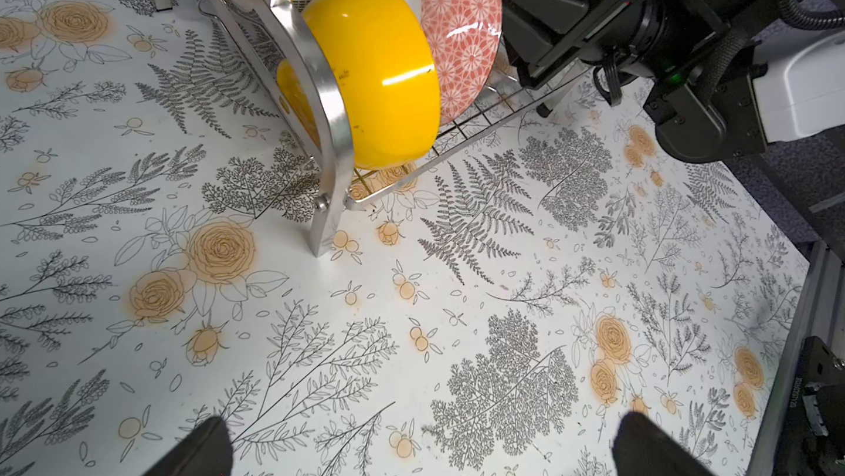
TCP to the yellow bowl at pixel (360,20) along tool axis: 16.4 centimetres
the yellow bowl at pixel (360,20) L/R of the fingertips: left
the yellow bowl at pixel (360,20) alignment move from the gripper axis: left by 3.0 centimetres; up by 7.6 centimetres
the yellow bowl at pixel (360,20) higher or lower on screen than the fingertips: higher
